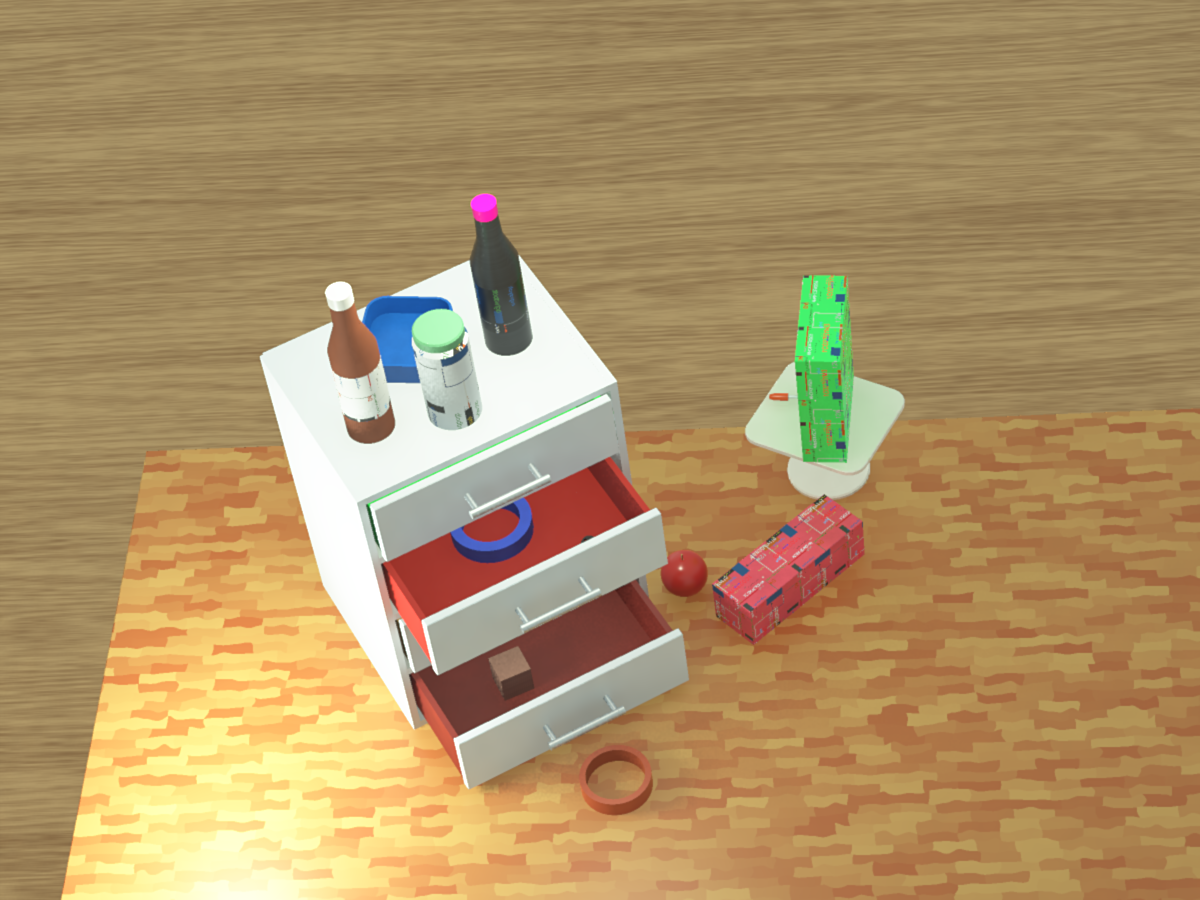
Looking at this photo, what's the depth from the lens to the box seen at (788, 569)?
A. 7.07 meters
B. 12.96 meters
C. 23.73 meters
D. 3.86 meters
D.
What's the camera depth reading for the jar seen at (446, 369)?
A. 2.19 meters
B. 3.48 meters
B.
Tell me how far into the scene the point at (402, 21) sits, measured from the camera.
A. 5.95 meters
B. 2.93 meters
A.
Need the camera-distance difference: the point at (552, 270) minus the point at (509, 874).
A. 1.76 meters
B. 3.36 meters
A.
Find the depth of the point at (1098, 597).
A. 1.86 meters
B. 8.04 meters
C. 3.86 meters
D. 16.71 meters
C.
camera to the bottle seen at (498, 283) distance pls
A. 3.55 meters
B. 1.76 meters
A.
